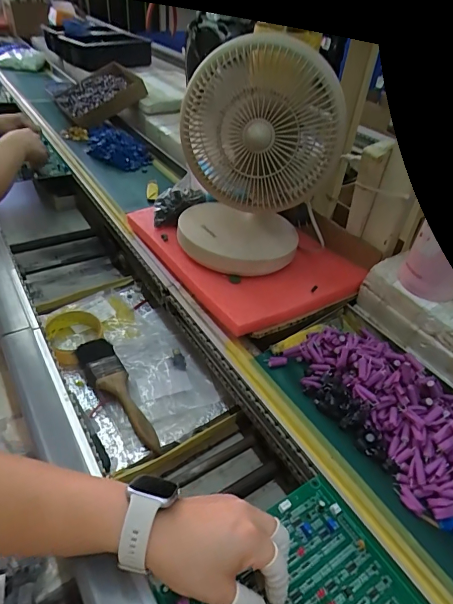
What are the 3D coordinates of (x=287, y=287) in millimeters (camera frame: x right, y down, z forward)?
(89, -21, 586)

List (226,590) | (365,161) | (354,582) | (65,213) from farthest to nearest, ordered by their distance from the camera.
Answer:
(65,213) > (365,161) > (354,582) > (226,590)

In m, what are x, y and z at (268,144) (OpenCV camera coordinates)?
(0.054, -0.203, 0.516)

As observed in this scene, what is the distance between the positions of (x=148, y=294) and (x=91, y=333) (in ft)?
0.431

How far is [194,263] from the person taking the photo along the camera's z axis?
2.045 ft

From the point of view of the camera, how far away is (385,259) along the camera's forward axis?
0.611 metres

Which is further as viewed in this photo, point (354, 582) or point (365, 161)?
point (365, 161)

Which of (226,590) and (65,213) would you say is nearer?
(226,590)

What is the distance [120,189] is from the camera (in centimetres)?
90.4

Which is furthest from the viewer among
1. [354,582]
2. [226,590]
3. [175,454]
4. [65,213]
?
[65,213]

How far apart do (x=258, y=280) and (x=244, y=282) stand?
21 millimetres

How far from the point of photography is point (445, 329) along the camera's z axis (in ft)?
1.719

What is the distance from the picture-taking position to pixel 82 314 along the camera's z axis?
25.42 inches

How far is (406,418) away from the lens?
0.440 meters

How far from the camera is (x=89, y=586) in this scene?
0.319 m

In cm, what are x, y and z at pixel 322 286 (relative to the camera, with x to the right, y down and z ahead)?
(14.2, -2.3, 59.4)

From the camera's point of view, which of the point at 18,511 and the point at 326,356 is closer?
the point at 18,511

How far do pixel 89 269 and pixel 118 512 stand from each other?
583 mm

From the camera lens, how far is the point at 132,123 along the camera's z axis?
1.188m

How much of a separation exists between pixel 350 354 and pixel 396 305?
126mm

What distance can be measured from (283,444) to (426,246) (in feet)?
1.015

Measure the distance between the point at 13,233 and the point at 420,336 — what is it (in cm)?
89.8

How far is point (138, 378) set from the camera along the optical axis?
58.9cm
